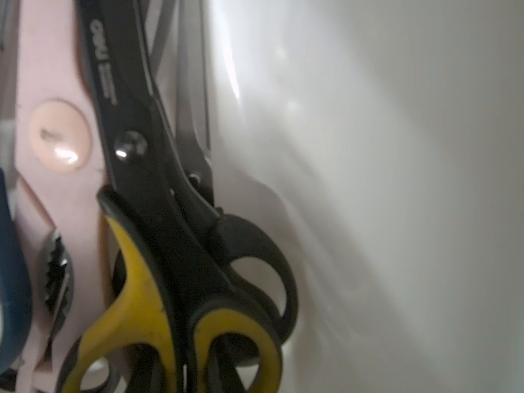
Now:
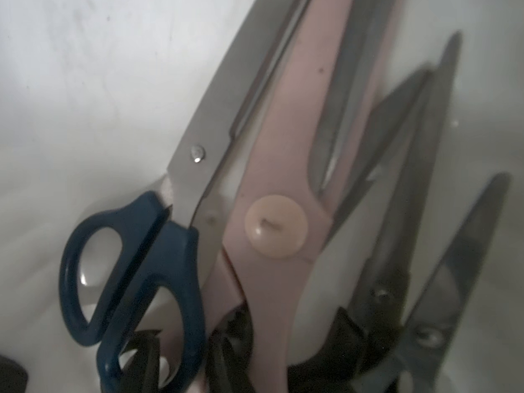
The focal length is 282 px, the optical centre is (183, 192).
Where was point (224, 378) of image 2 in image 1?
on the gripper
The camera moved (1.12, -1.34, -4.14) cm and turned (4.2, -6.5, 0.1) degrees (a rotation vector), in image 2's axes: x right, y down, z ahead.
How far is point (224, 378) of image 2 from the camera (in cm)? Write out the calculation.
Same point in image 1: it moves with the camera, so can't triangulate
Depth ≈ 7.4 cm
